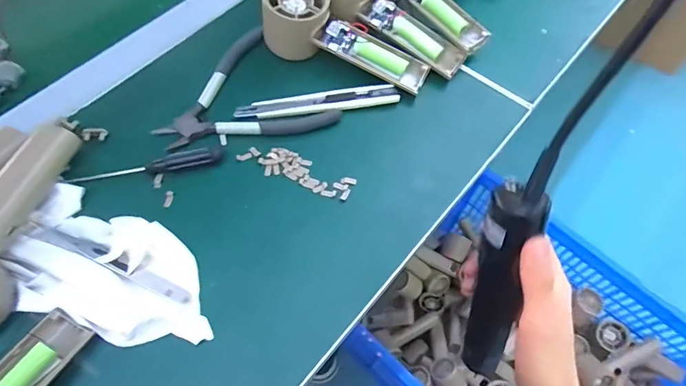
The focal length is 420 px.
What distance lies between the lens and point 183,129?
13.79 inches

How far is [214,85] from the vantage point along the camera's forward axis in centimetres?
37.4

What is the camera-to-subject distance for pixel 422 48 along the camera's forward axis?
0.386 meters

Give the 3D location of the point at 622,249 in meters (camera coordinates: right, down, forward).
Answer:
(0.759, 0.153, 1.143)

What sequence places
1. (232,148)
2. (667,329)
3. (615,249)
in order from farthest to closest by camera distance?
(615,249) > (667,329) > (232,148)

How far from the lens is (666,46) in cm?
117.7

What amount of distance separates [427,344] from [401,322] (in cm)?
7.6

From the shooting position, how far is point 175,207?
32.8 centimetres

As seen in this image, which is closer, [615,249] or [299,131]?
[299,131]

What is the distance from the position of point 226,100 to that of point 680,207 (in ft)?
4.200

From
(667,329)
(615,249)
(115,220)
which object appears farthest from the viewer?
(615,249)

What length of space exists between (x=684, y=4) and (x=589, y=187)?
0.531 metres

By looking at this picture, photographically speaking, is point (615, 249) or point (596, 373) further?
point (615, 249)

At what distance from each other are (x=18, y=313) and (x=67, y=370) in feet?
0.186

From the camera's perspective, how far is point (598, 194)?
1149 millimetres

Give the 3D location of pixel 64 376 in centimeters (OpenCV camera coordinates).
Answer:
(-17.3, 11.4, 26.1)

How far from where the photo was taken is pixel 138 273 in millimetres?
296

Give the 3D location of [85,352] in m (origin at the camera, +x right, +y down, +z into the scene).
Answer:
(-0.164, 0.102, 0.268)

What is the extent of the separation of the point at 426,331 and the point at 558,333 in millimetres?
629

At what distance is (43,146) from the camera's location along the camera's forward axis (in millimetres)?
315

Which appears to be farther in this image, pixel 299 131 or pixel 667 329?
pixel 667 329

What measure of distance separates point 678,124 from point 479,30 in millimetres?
1144

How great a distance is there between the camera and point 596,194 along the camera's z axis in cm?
114.8
